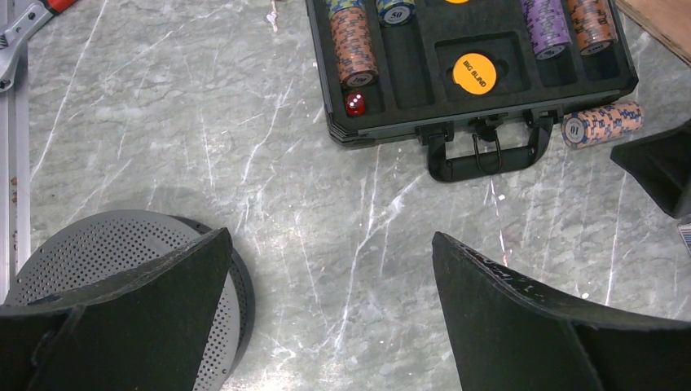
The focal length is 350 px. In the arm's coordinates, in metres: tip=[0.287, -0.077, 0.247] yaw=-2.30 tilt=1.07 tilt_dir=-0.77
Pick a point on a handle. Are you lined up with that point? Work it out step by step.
Handle: pixel (468, 167)
Where the gripper would land if it went straight down: (322, 253)
Offset right in the image ≈ 0.155 m
Offset up in the image ≈ 0.093 m
Image right, in the arm's axes = (cos(yaw), sin(yaw)) = (cos(-2.30), sin(-2.30)) = (-0.666, -0.746)
Image up, in the arm's axes = (-sin(yaw), cos(yaw)) = (0.746, -0.666)
Move = offset right × image right + offset up × image up = 0.155 × (-0.666, -0.746) + 0.093 × (0.746, -0.666) = (-0.034, -0.178) m
Goal = tip + move = (0.287, -0.077) + (-0.034, -0.178) = (0.253, -0.255) m
Distance to move = √((-0.034)² + (-0.178)²) = 0.181 m
Lined up (within 0.02 m)? 0.181 ≥ 0.02, so no
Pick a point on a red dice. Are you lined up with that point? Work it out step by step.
Red dice: pixel (356, 98)
Where the gripper would land if it went straight down: (322, 253)
Offset right in the image ≈ 0.029 m
Offset up in the image ≈ 0.155 m
Image right, in the arm's axes = (cos(yaw), sin(yaw)) = (cos(-2.30), sin(-2.30)) = (-0.666, -0.746)
Image up, in the arm's axes = (-sin(yaw), cos(yaw)) = (0.746, -0.666)
Move = offset right × image right + offset up × image up = 0.029 × (-0.666, -0.746) + 0.155 × (0.746, -0.666) = (0.096, -0.125) m
Goal = tip + move = (0.287, -0.077) + (0.096, -0.125) = (0.383, -0.202) m
Distance to move = √(0.096² + (-0.125)²) = 0.158 m
Lined up (within 0.02 m)? 0.158 ≥ 0.02, so no
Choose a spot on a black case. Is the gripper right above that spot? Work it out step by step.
Black case: pixel (420, 106)
Where the gripper would land if it went straight down: (322, 253)
Offset right in the image ≈ 0.100 m
Offset up in the image ≈ 0.155 m
Image right, in the arm's axes = (cos(yaw), sin(yaw)) = (cos(-2.30), sin(-2.30)) = (-0.666, -0.746)
Image up, in the arm's axes = (-sin(yaw), cos(yaw)) = (0.746, -0.666)
Move = offset right × image right + offset up × image up = 0.100 × (-0.666, -0.746) + 0.155 × (0.746, -0.666) = (0.049, -0.178) m
Goal = tip + move = (0.287, -0.077) + (0.049, -0.178) = (0.336, -0.255) m
Distance to move = √(0.049² + (-0.178)²) = 0.185 m
Lined up (within 0.02 m)? 0.185 ≥ 0.02, so no
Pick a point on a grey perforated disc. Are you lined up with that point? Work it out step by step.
Grey perforated disc: pixel (118, 239)
Where the gripper would land if it went straight down: (322, 253)
Offset right in the image ≈ -0.179 m
Offset up in the image ≈ 0.007 m
Image right, in the arm's axes = (cos(yaw), sin(yaw)) = (cos(-2.30), sin(-2.30)) = (-0.666, -0.746)
Image up, in the arm's axes = (-sin(yaw), cos(yaw)) = (0.746, -0.666)
Move = offset right × image right + offset up × image up = -0.179 × (-0.666, -0.746) + 0.007 × (0.746, -0.666) = (0.124, 0.129) m
Goal = tip + move = (0.287, -0.077) + (0.124, 0.129) = (0.411, 0.052) m
Distance to move = √(0.124² + 0.129²) = 0.179 m
Lined up (within 0.02 m)? 0.179 ≥ 0.02, so no
